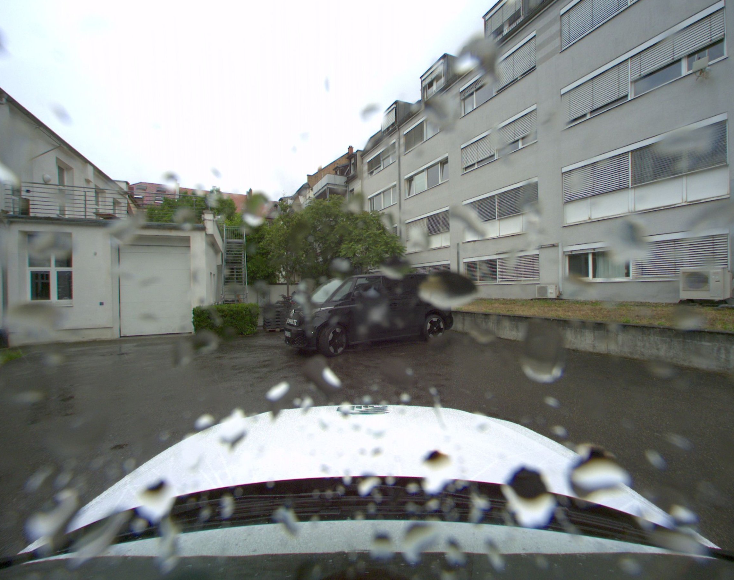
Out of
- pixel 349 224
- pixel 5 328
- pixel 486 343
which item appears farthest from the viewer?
pixel 349 224

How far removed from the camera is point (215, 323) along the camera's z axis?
987 centimetres

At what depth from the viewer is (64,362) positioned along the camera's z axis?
9.84 m

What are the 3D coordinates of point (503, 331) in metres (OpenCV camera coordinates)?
(3.70, 1.11, 8.59)

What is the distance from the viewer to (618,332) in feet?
20.7

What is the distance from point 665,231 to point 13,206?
21.1 metres

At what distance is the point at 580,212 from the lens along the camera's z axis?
12077 millimetres

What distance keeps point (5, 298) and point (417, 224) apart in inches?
744

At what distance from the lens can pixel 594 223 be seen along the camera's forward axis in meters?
11.5

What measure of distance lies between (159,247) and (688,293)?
1730 cm

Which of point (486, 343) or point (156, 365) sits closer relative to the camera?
point (486, 343)

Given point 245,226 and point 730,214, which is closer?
point 730,214

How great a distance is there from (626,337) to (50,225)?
1603 centimetres

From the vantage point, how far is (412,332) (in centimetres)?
827

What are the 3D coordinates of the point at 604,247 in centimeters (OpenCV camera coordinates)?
(843, -148, 1132)

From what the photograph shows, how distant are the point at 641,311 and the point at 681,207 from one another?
425 centimetres

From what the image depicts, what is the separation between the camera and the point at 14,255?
9.50 metres

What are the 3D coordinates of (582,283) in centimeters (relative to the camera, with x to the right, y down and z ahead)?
(808, -23, 1193)

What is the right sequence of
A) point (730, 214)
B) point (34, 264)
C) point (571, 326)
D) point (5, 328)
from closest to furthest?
1. point (571, 326)
2. point (730, 214)
3. point (5, 328)
4. point (34, 264)

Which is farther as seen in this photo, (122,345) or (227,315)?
(122,345)

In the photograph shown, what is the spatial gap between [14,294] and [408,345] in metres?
12.3

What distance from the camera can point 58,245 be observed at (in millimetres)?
10375

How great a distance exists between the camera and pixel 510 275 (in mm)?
14704
